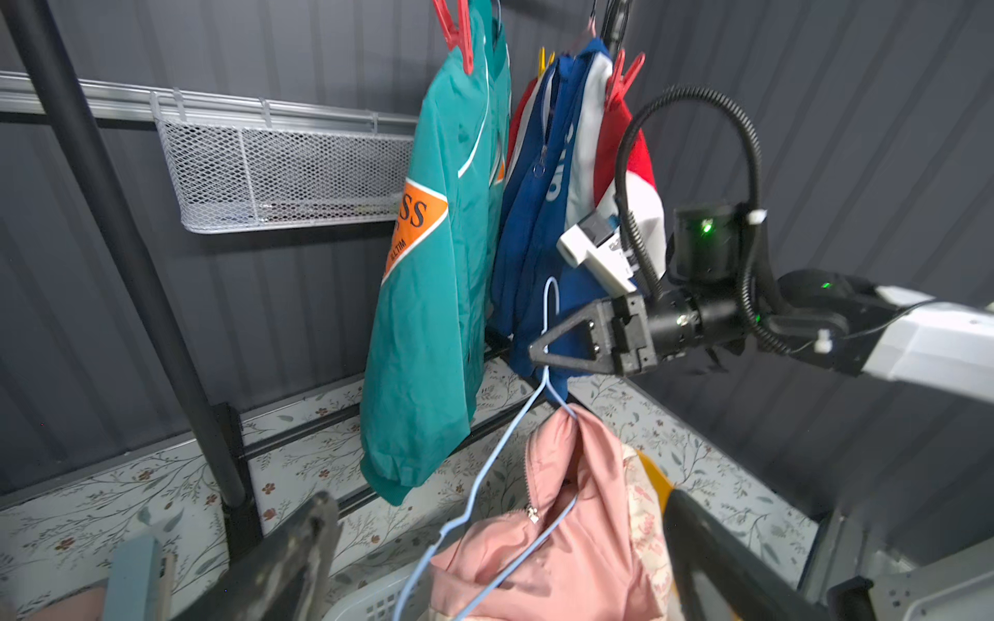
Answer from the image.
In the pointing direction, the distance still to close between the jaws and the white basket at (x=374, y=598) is 0.122m.
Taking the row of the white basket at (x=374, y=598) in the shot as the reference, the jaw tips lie above it.
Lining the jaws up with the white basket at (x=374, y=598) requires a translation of 0.120m left and 0.302m down.
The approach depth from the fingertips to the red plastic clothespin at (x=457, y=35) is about 0.279m.
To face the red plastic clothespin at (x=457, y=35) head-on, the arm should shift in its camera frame up.
